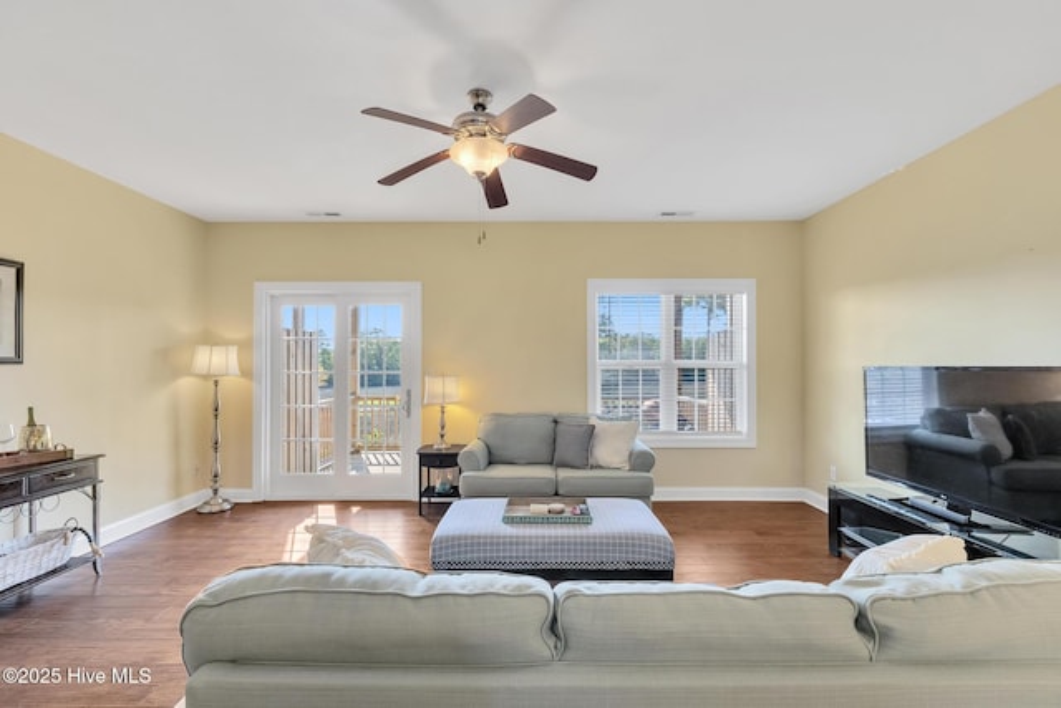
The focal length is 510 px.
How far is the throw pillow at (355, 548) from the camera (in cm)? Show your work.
Opposite edges: (306, 556), (403, 561)
True size ≈ 26.7 cm
Apparent size = √((403 - 306)² + (561 - 556)²) = 97 px
Distance = focal length · true size / apparent size = 510 · 26.7 / 97 = 140.4 cm
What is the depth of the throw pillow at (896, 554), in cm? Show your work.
Opposite edges: (847, 566), (967, 555)
True size ≈ 31.5 cm
Apparent size = √((967 - 847)² + (566 - 555)²) = 121 px
Distance = focal length · true size / apparent size = 510 · 31.5 / 121 = 132.8 cm
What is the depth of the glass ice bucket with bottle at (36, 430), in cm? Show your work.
Opposite edges: (31, 405), (30, 451)
True size ≈ 26.5 cm
Apparent size = √((31 - 30)² + (451 - 405)²) = 46 px
Distance = focal length · true size / apparent size = 510 · 26.5 / 46 = 293.8 cm
